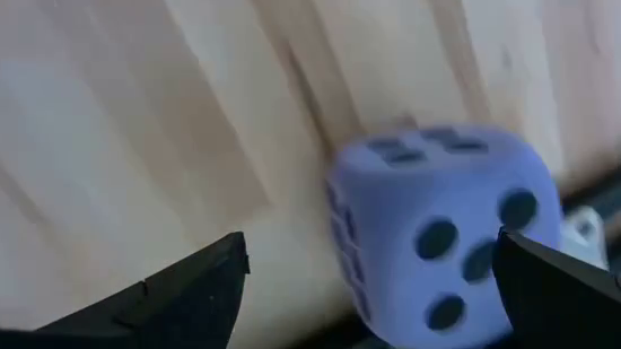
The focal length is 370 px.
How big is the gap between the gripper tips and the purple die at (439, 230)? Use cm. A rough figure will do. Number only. 4
